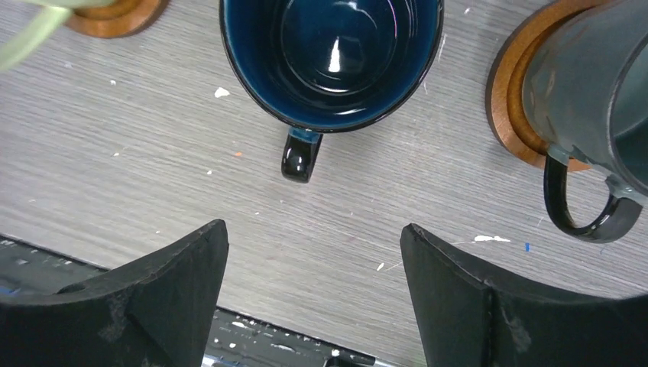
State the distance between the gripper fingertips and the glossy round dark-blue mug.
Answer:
Roughly 12.0 cm.
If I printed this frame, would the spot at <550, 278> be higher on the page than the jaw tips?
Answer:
No.
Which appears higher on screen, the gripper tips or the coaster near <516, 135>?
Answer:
The coaster near <516, 135>.
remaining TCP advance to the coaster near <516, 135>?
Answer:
Roughly 8.3 cm.
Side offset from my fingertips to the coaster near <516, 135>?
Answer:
Right 13.3 cm.
